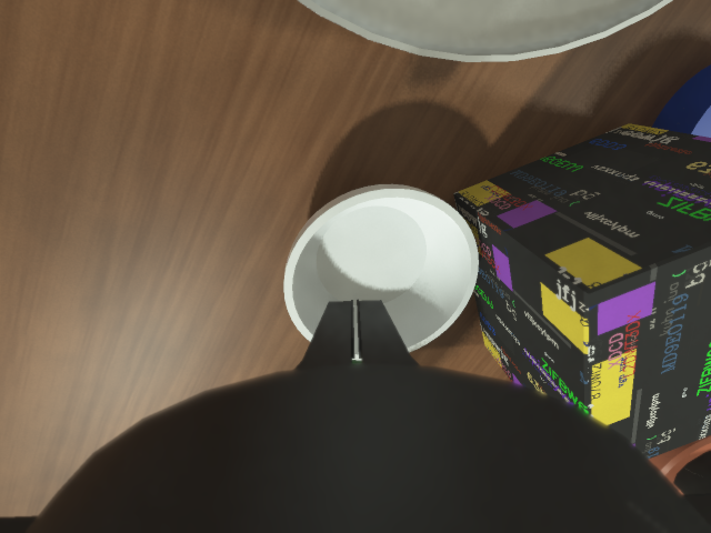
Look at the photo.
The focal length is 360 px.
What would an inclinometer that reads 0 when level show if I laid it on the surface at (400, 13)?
23 degrees.
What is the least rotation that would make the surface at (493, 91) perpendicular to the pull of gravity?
0 degrees.
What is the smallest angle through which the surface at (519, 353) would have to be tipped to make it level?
90 degrees.
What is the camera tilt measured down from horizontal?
59 degrees.
